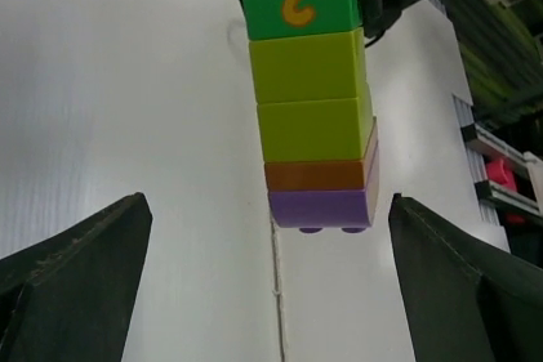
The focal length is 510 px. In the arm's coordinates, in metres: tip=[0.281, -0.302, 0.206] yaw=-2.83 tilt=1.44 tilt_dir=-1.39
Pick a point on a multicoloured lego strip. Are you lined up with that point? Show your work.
Multicoloured lego strip: pixel (311, 101)
Going straight down, the gripper lands at: (18, 312)
Error right in the picture ≈ 0.001 m
Error up in the picture ≈ 0.030 m
Picture right, in the arm's axes = (cos(yaw), sin(yaw)) = (cos(-2.83), sin(-2.83)) = (-0.952, -0.307)
Picture up, in the arm's axes = (-sin(yaw), cos(yaw)) = (0.307, -0.952)
Move = error right · picture right + error up · picture up = 0.001 · (-0.952, -0.307) + 0.030 · (0.307, -0.952) = (0.008, -0.029) m
Target = tip + move = (0.281, -0.302) + (0.008, -0.029) = (0.289, -0.331) m
Distance to move = √(0.008² + (-0.029)²) = 0.030 m
Lined up (within 0.02 m)? 0.030 ≥ 0.02, so no
